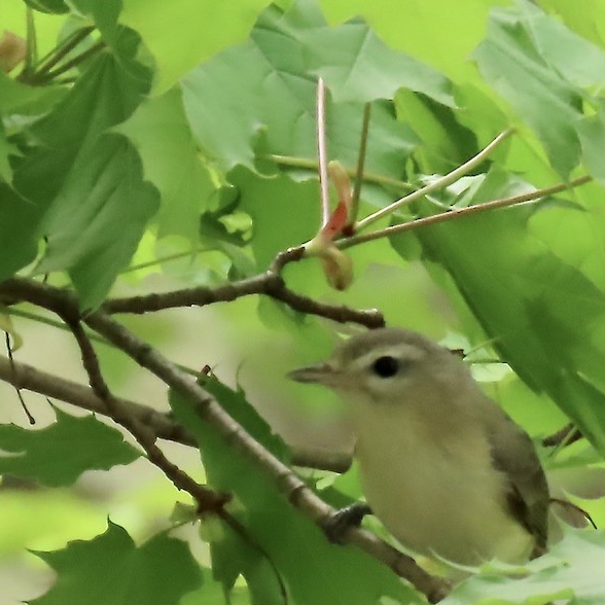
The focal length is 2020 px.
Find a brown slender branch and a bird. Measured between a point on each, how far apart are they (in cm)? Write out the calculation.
Brown slender branch: at (325, 512), depth ~ 34.3 cm
Bird: at (436, 451), depth ~ 49.7 cm
Difference across the image ~ 3.3 cm
Depth difference = 49.7 - 34.3 = 15.4 cm
Total distance = sqrt(difference across the image**2 + depth difference**2) = sqrt(3.3**2 + 15.4**2) = 15.7 cm
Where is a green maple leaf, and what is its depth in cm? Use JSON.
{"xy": [300, 562], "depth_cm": 36.3}
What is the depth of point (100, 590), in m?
0.360
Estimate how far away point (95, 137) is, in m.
0.334
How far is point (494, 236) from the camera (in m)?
0.346
